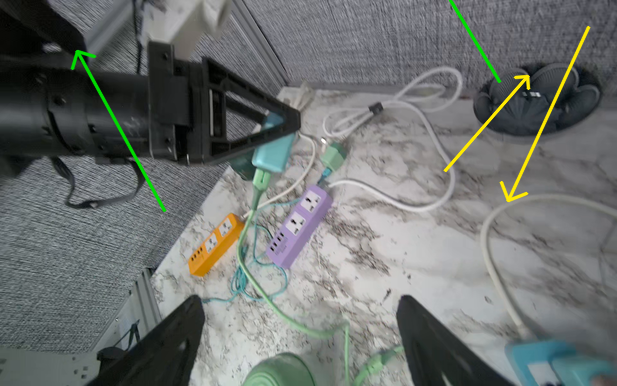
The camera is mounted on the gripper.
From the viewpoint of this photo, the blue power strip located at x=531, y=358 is 21 cm away.
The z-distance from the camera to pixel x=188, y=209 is 72 cm.
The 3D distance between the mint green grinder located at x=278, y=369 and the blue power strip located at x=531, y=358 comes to 25 cm.
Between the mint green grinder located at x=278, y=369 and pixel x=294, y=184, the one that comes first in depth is the mint green grinder located at x=278, y=369.
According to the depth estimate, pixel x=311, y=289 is 38 cm from the camera.
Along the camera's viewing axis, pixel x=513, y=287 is 25 cm out.
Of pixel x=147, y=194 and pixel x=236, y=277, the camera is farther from pixel x=147, y=194.
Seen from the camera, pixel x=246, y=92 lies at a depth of 15 cm.
